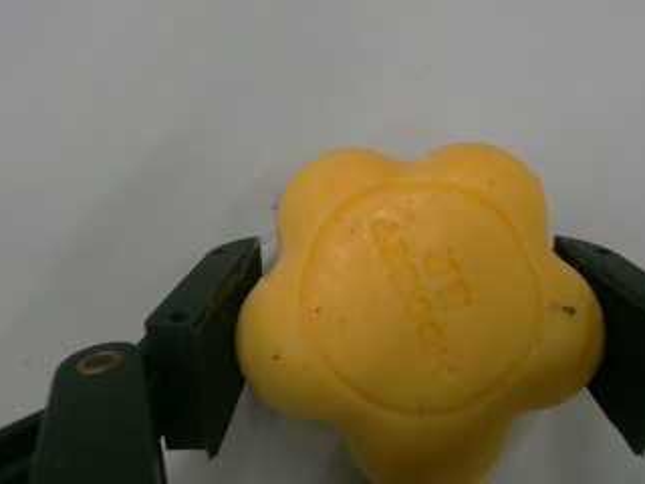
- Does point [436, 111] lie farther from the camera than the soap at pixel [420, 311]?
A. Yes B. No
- A
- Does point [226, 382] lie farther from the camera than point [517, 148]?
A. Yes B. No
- B
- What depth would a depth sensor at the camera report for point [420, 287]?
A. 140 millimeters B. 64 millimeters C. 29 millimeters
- B
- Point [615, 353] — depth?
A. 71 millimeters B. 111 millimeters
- A
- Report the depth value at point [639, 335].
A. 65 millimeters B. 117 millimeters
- A
